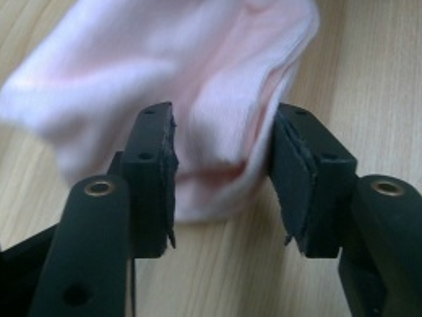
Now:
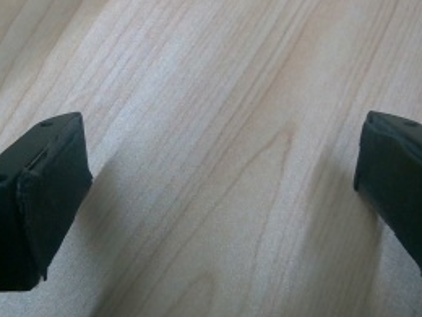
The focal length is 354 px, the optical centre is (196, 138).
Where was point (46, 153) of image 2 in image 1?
on the gripper
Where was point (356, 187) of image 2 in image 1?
on the gripper
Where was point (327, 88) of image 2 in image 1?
out of view
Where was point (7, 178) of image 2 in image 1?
on the gripper
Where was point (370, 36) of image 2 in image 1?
out of view
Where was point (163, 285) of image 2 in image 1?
out of view
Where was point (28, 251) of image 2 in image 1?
on the gripper
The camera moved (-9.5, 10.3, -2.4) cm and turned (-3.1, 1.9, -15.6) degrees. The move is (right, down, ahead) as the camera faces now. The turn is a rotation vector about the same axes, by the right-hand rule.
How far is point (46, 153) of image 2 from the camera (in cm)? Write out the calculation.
Match in image 1: it moves with the camera, so can't triangulate
Depth ~ 7.3 cm
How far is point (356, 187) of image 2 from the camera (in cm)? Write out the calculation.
Match in image 1: it moves with the camera, so can't triangulate
Depth ~ 10.1 cm
